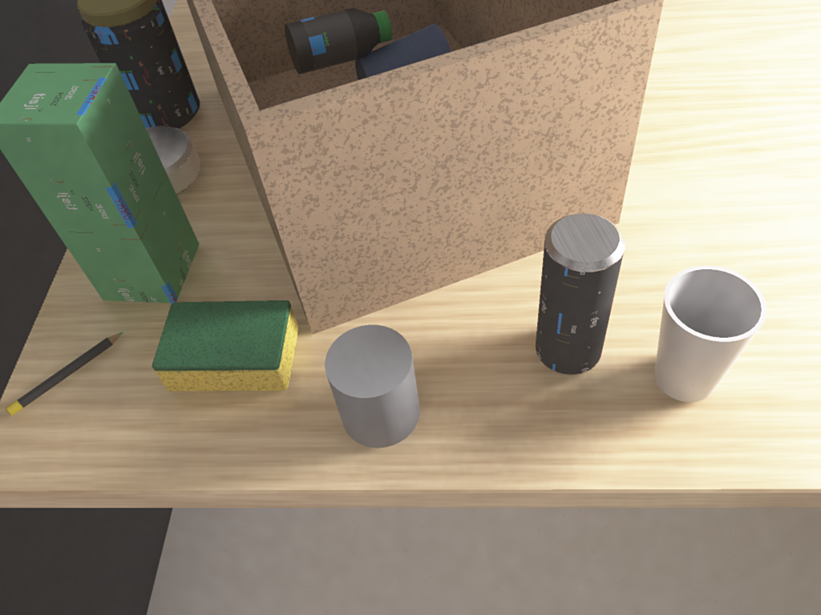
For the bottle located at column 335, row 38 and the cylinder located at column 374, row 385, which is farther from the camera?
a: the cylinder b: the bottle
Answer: b
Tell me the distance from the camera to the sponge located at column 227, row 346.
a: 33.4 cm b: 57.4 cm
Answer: b
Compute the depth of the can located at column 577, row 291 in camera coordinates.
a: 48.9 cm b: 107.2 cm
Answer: a
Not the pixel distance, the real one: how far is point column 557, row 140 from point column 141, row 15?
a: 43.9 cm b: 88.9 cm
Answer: a
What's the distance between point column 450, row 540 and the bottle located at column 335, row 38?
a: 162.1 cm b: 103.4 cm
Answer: b
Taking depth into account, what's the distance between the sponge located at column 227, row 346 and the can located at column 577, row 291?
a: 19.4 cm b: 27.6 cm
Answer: b
